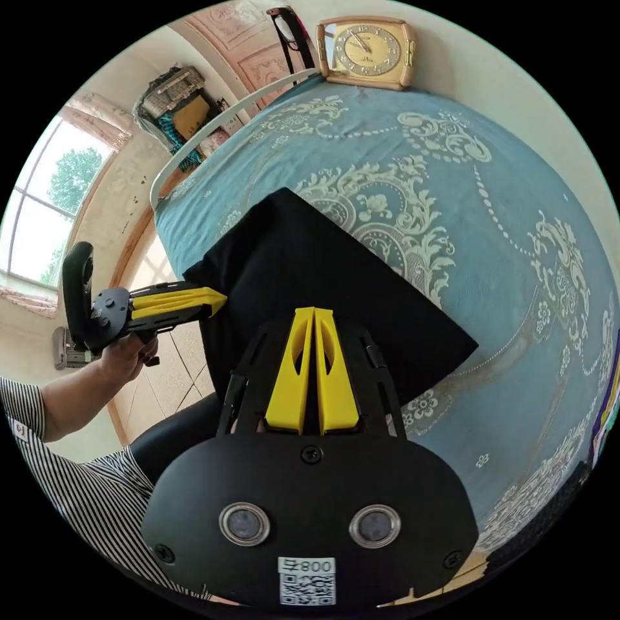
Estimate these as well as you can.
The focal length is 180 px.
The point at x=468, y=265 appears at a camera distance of 14.0 cm.
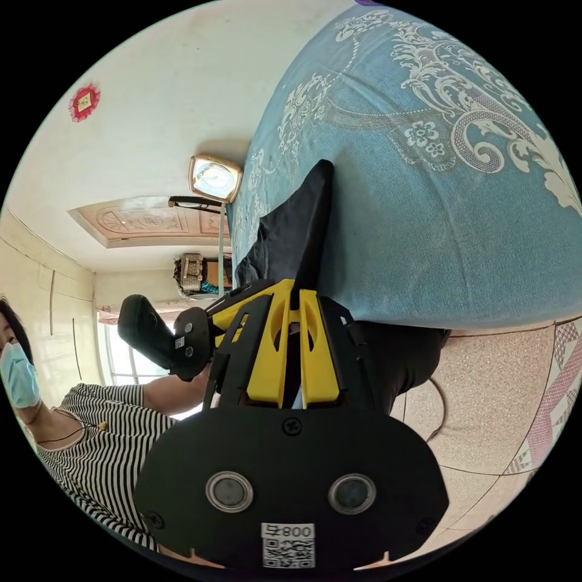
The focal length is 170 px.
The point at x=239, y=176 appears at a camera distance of 66.9 cm.
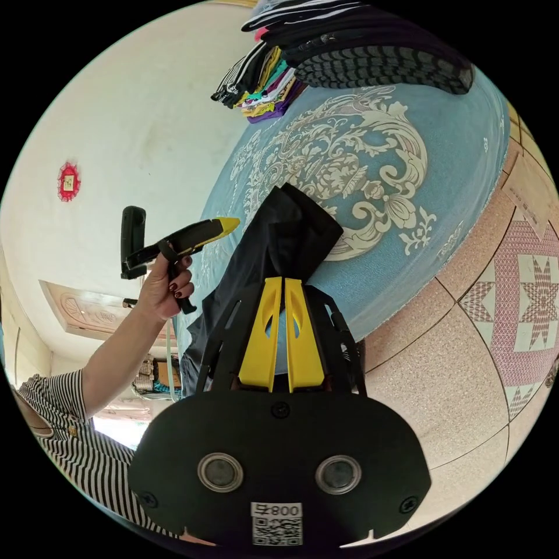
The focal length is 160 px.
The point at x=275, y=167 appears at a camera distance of 25.0 cm.
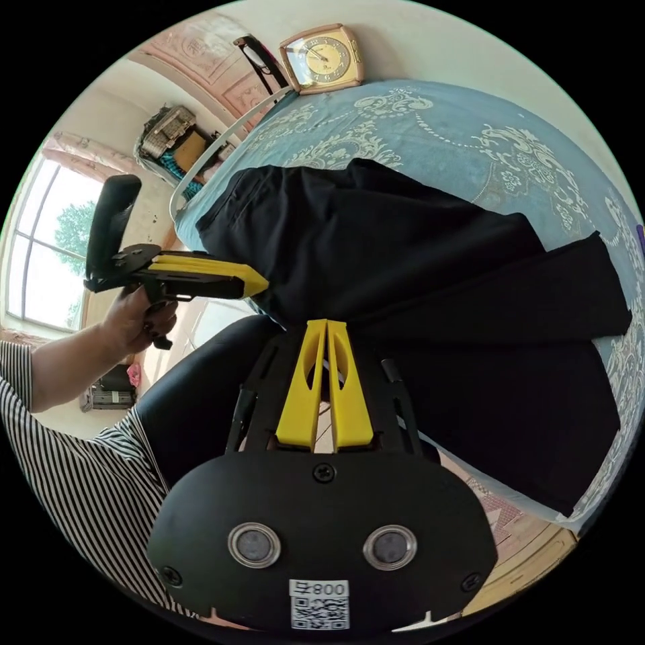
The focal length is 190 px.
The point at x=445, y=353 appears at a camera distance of 13.0 cm.
